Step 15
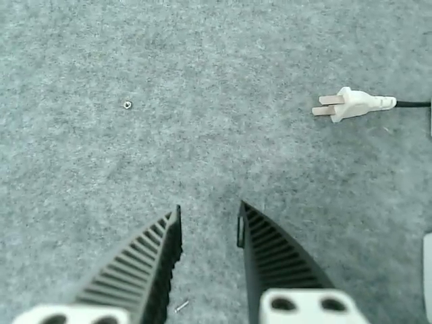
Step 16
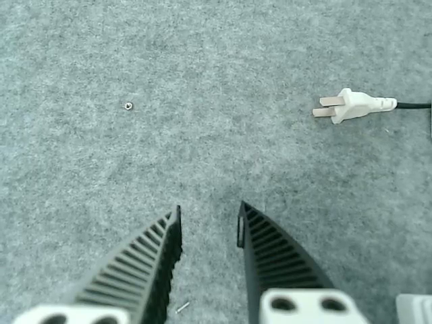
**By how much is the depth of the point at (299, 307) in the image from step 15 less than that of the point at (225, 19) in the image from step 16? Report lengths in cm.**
16.2 centimeters

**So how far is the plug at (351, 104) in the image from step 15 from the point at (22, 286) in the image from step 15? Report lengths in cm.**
About 22.5 centimeters

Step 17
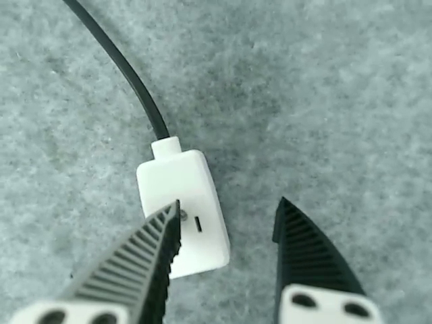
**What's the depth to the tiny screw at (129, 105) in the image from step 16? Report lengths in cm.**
About 21.4 centimeters

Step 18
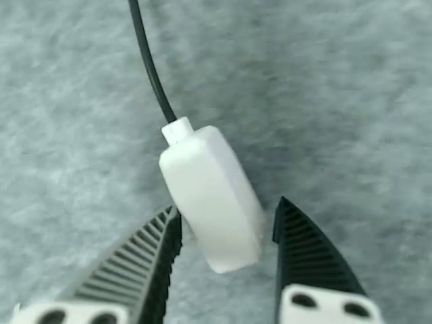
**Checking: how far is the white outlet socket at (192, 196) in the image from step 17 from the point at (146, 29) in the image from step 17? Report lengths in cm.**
About 7.7 centimeters

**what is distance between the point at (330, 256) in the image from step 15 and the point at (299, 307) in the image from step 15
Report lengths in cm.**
About 11.9 centimeters

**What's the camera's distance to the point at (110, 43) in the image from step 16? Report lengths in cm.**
About 23.1 centimeters

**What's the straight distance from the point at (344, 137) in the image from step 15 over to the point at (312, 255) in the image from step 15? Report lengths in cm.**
About 7.9 centimeters

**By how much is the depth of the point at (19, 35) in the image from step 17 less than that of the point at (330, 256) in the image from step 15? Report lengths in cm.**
3.8 centimeters

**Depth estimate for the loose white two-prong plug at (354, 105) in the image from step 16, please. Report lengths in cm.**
About 18.6 centimeters

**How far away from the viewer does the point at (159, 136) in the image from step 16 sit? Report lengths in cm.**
About 20.6 centimeters

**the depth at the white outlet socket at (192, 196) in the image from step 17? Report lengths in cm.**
About 12.7 centimeters

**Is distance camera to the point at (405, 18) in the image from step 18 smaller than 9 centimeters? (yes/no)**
No

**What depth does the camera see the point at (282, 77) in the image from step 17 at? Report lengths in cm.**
About 13.4 centimeters

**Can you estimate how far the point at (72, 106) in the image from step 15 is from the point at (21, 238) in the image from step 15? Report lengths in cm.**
About 9.2 centimeters

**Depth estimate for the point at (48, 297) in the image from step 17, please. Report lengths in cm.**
About 15.0 centimeters

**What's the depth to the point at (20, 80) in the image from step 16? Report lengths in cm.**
About 22.4 centimeters

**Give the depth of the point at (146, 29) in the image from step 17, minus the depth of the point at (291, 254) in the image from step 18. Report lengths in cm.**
4.4 centimeters

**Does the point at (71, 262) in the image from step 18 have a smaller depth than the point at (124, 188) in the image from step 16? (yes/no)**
Yes

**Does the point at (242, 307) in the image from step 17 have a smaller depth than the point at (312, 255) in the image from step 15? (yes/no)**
Yes

